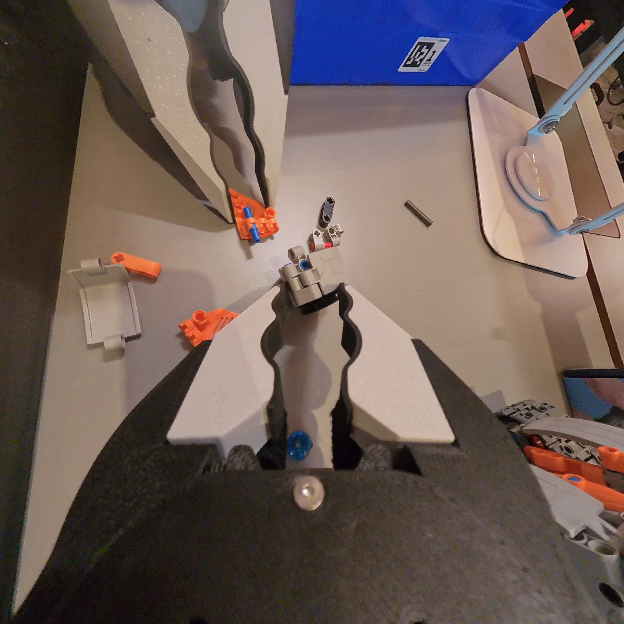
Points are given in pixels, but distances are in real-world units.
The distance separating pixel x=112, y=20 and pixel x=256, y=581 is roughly 7 in.
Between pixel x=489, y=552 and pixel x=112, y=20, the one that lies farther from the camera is pixel x=112, y=20.
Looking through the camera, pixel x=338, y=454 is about 7 in away.
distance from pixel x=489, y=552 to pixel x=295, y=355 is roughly 5 in
